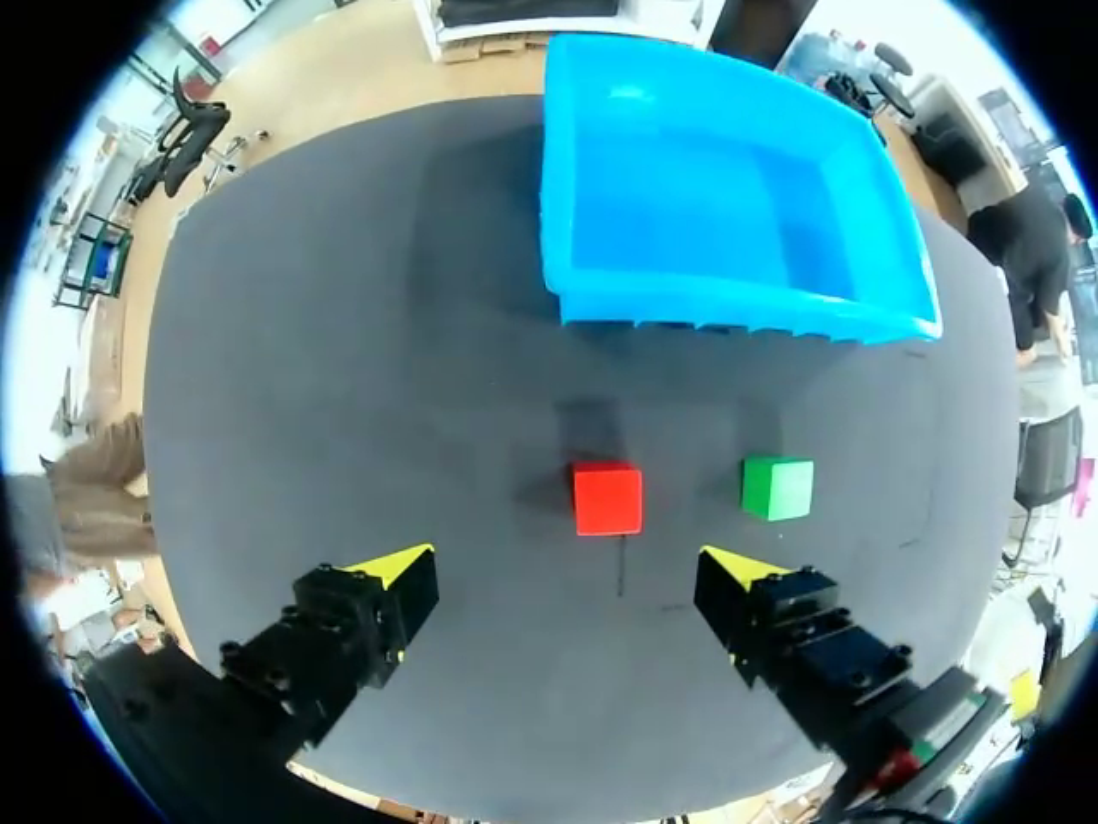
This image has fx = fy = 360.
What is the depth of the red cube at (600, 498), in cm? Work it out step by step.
True span ≈ 3.2 cm
Edge pixels: (572, 498), (644, 498)
Apparent span = 644 - 572 = 72 px
Depth = focal length × true span / apparent span = 360 × 3.2 / 72 = 16.0 cm
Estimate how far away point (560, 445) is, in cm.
18.2
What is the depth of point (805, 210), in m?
0.181
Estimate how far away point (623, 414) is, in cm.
18.2
